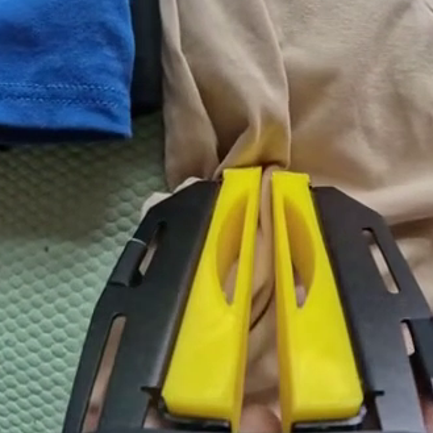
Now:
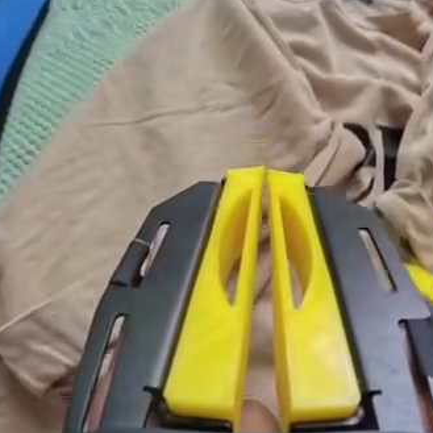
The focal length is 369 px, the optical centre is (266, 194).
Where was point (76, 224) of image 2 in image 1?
out of view
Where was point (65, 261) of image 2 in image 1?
[279, 14]
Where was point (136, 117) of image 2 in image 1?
out of view
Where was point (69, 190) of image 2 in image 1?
out of view
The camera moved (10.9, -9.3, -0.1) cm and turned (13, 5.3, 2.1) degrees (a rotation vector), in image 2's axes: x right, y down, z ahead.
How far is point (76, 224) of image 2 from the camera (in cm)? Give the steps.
Same point in image 1: out of view, so can't triangulate
Depth ≈ 21.4 cm
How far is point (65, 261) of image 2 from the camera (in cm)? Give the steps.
Same point in image 1: (279, 14)
Lens distortion: too large to triangulate
Depth ≈ 20.4 cm
